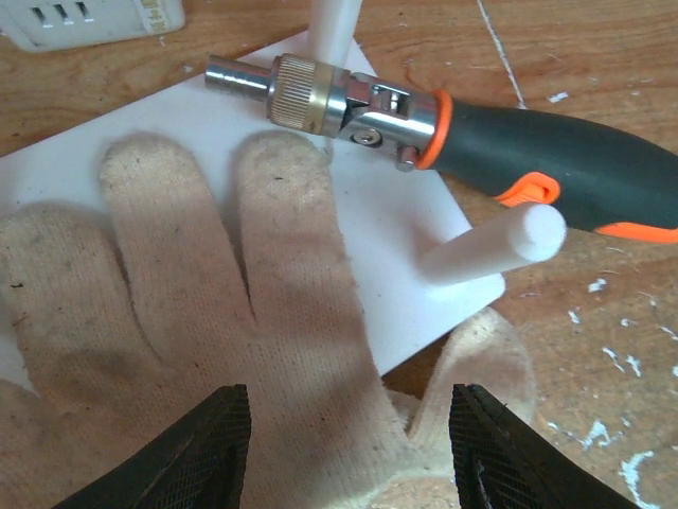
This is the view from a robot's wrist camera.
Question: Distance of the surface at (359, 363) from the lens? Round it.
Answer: Approximately 0.12 metres.

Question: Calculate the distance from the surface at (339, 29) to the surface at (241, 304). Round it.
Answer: Just about 0.08 metres.

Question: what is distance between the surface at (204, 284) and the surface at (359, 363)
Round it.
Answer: Somewhere around 0.05 metres.

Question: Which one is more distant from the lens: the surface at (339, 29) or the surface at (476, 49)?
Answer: That would be the surface at (476, 49).

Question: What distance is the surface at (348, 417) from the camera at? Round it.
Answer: 0.11 metres from the camera.

